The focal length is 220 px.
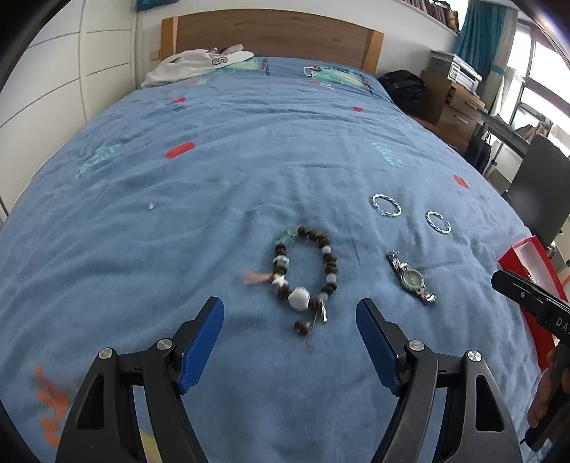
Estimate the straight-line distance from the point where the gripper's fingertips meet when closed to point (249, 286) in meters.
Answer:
0.035

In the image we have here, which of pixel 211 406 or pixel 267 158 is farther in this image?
pixel 267 158

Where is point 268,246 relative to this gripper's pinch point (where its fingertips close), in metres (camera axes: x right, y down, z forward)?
(-0.017, -0.031, 0.046)

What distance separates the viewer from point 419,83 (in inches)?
42.39

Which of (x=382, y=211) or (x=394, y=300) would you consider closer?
(x=394, y=300)

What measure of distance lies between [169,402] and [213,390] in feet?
0.249

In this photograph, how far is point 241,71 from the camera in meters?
0.818

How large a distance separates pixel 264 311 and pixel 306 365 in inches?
1.80

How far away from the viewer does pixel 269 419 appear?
9.9 centimetres

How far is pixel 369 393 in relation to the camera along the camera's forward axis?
11.4 centimetres

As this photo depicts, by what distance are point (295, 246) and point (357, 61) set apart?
168.2 centimetres

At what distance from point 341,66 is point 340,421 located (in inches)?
58.97

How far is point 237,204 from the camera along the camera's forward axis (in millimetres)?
205

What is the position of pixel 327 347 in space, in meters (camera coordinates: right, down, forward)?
(0.025, 0.069, 0.132)

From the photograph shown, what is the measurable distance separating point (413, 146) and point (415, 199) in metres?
0.269

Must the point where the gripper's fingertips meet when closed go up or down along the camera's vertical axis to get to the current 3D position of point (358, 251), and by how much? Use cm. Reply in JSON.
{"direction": "up", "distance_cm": 2.7}

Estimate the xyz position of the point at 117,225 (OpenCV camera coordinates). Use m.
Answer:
(-0.173, -0.017, 0.171)

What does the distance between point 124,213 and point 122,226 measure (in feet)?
0.064

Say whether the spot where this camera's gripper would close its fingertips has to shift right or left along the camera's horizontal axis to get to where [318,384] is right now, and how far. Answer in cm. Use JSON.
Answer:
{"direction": "right", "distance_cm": 1.9}

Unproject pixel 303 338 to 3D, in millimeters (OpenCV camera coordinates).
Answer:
(9, 63, 134)

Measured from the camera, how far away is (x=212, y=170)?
0.791 ft

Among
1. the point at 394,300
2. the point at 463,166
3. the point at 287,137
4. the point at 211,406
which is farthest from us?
the point at 463,166

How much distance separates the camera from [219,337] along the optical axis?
0.414ft

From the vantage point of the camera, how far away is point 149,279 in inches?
5.67

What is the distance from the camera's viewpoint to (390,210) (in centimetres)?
23.5

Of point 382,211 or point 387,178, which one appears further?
point 387,178

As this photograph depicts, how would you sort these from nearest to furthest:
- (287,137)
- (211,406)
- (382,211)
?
(211,406)
(382,211)
(287,137)
